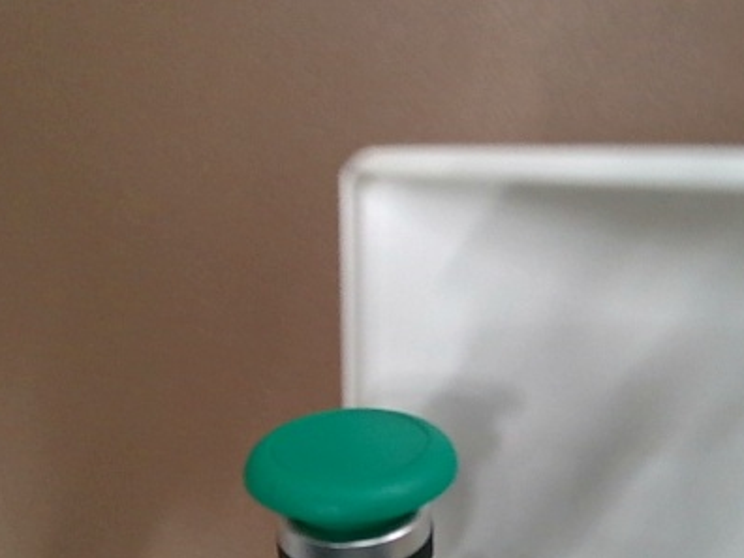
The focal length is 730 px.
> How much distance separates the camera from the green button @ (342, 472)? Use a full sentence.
In camera coordinates, the green button @ (342, 472) has a depth of 5.5 inches.
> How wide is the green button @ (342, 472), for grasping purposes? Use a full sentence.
A gripper closing on the green button @ (342, 472) needs an opening of about 1.6 inches.
